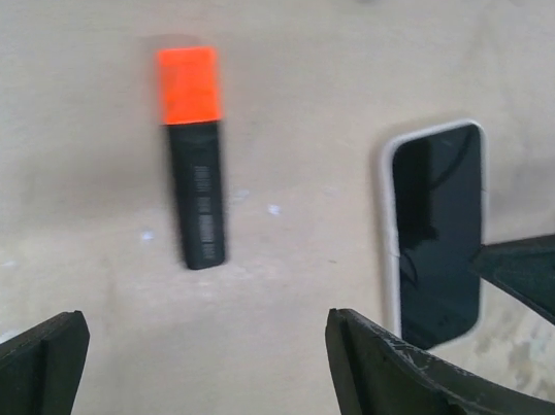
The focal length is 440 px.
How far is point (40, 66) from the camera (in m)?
0.189
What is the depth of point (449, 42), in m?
0.259
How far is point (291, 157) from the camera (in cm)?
24.1
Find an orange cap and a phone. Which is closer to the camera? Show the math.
Orange cap: pixel (187, 64), depth ≈ 19.6 cm
Phone: pixel (432, 187), depth ≈ 26.4 cm
Comparison: 19.6 < 26.4
Answer: orange cap
